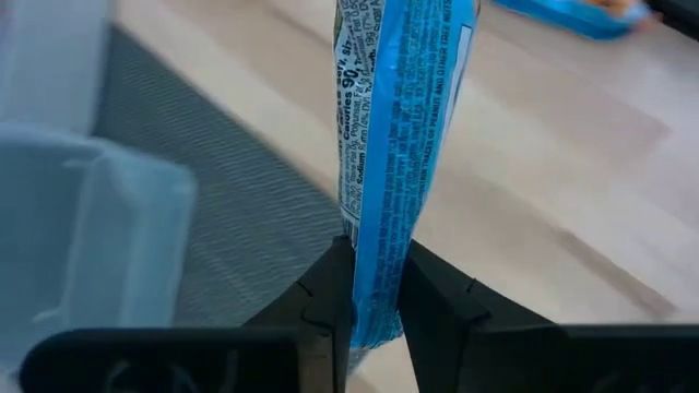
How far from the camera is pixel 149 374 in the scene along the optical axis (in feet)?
0.113

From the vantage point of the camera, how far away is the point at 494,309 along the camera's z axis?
64 millimetres

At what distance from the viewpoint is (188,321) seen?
31.1 centimetres

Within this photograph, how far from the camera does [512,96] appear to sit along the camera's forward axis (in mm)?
246

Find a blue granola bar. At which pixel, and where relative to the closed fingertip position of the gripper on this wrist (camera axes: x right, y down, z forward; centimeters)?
(403, 142), offset (0.1, -3.0, -3.2)

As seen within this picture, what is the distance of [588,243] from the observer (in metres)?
0.231

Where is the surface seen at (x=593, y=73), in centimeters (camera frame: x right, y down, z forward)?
(16.2, -8.1, 23.3)

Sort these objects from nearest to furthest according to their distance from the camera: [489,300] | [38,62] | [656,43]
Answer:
[489,300]
[656,43]
[38,62]

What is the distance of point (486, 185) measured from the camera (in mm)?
249

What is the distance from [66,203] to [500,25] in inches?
15.85

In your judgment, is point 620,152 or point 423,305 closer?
point 423,305

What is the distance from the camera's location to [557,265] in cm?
23.5

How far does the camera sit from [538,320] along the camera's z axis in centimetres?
6.2

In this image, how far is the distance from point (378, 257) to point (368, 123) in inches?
1.30

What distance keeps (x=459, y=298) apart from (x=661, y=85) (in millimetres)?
251

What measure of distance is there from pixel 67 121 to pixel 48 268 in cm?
13.7

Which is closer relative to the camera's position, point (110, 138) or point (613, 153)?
point (613, 153)

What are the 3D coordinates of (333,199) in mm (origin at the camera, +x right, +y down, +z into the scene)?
(-11, 3, 279)
